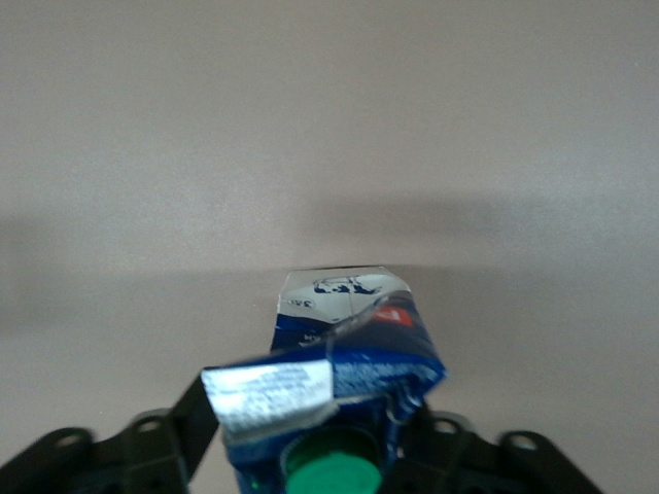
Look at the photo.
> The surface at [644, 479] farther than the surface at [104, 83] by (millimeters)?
The depth gap between the surface at [104, 83] and the farther surface at [644, 479] is 43 mm.
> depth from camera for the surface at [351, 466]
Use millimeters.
The z-distance from the camera to the surface at [351, 466] is 117 mm.
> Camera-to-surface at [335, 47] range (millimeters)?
The range from the camera to the surface at [335, 47] is 284 mm.
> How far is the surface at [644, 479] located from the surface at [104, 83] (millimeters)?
The direct distance between the surface at [644, 479] and the surface at [104, 83] works out to 522 mm.
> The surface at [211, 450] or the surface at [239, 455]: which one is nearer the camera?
Of the two, the surface at [211, 450] and the surface at [239, 455], the one nearest the camera is the surface at [239, 455].
